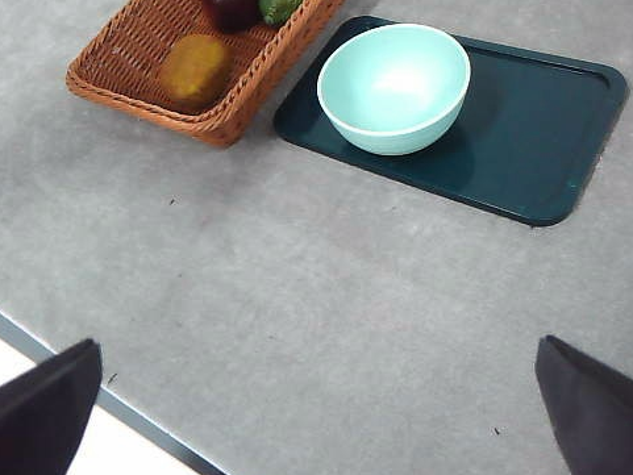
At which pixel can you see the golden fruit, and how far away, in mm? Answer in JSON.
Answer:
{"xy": [196, 69], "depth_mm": 525}

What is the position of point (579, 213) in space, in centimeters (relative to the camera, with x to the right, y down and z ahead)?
(19.0, -1.7, 42.9)

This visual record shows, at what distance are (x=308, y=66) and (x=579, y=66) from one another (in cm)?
24.3

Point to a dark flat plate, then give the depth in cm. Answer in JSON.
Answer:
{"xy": [545, 137], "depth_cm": 46.5}

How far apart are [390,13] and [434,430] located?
0.403 meters

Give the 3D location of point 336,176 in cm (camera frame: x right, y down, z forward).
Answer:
(1.7, -5.1, 49.8)

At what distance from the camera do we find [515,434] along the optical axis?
0.366m

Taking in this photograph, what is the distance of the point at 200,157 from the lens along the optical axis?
54.4cm

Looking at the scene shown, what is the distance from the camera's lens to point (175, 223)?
0.510m

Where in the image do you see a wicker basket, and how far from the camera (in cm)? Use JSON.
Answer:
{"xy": [138, 38], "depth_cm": 59.1}

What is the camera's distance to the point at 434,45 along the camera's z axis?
47.7 cm

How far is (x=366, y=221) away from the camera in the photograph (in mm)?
467

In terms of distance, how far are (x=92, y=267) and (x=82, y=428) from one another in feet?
1.361

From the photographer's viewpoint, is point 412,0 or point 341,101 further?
point 412,0

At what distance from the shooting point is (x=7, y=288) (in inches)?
20.23

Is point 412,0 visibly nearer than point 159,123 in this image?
No

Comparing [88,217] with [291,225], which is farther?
[88,217]

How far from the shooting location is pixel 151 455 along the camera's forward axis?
16.22 inches

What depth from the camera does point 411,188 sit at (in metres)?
0.475

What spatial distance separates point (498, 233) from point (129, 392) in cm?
29.3

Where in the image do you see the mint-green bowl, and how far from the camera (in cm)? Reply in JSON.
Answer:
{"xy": [394, 86], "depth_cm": 50.9}
